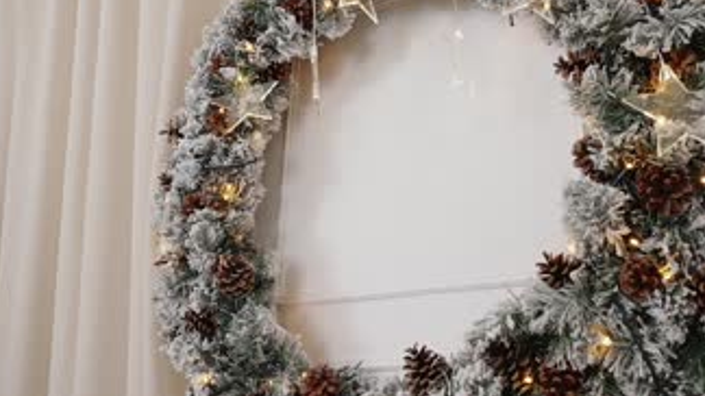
depth reading for the golden star ornament near 675,114: 0.927 m
true width of the brown pinecone near 664,190: 0.058 m
the brown pinecone near 664,190 z distance from camera: 0.905 m
3D dist the brown pinecone near 664,190 to the golden star ornament near 675,114: 0.083 m
